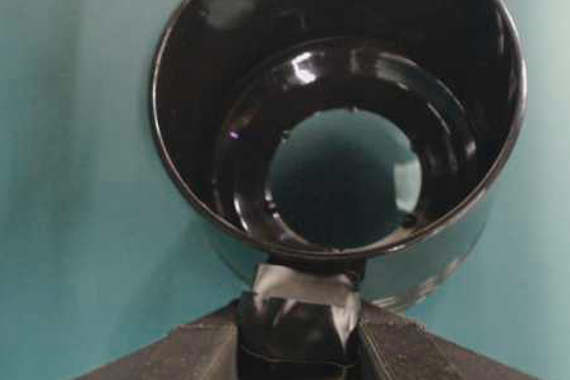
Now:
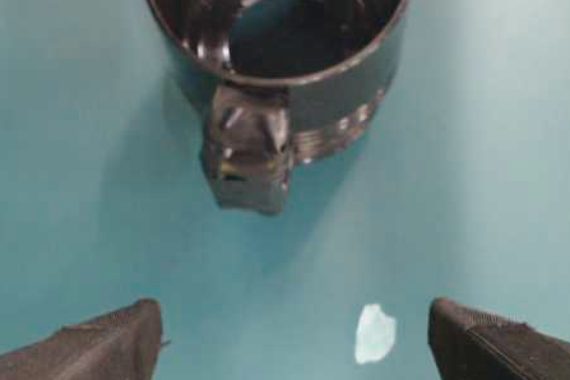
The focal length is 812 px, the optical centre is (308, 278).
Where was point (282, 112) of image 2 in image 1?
[349, 300]
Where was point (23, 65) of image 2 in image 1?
[15, 197]
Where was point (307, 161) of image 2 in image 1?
hidden
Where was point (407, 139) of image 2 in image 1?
[501, 283]
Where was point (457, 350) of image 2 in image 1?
on the gripper
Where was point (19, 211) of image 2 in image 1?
out of view
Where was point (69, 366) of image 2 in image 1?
on the gripper
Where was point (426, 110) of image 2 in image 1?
[524, 244]
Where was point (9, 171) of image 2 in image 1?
out of view
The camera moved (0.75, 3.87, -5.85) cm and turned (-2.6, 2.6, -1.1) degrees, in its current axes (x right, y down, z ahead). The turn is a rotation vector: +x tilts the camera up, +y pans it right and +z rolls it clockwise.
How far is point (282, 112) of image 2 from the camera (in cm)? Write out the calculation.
Match in image 1: (349, 300)
Lens distortion: small
With the camera's turn undone = (349, 300) rotated by (2.6, -2.6, 1.1) degrees = (312, 264)
Shift in y = 264 - 112 = 152 px
Pixels from centre = 264 - 278 = -14 px
Depth = (focal length * move down - pixels from centre * move ahead) / shift = (812 * 3.87 - (-14) * (-5.85)) / 152 = (3142.44 - 81.9) / 152 = 3060.54 / 152 = 20.1 cm
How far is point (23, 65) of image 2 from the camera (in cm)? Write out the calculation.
Match in image 1: (15, 197)
Lens distortion: small
With the camera's turn undone = (15, 197) rotated by (2.6, -2.6, 1.1) degrees = (-27, 152)
Shift in y = 152 - 65 = 87 px
Pixels from centre = 152 - 278 = -126 px
Depth = (focal length * move down - pixels from centre * move ahead) / shift = (812 * 3.87 - (-126) * (-5.85)) / 87 = (3142.44 - 737.1) / 87 = 2405.34 / 87 = 27.6 cm
